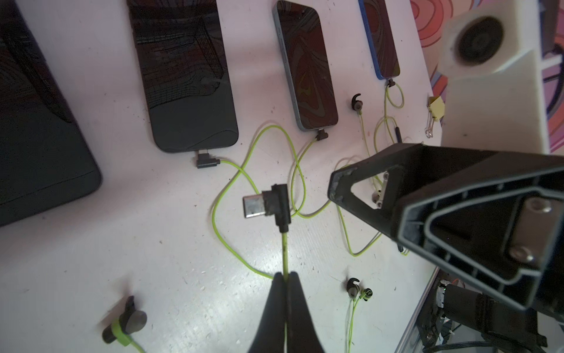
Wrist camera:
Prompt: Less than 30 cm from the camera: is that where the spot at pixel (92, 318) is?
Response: Yes.

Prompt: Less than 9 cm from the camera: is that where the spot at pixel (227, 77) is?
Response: No.

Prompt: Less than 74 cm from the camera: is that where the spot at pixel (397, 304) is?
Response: Yes.

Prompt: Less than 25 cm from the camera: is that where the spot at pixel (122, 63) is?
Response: Yes.

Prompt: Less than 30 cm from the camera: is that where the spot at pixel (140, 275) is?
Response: Yes.

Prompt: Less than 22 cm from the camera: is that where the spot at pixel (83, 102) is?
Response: Yes.

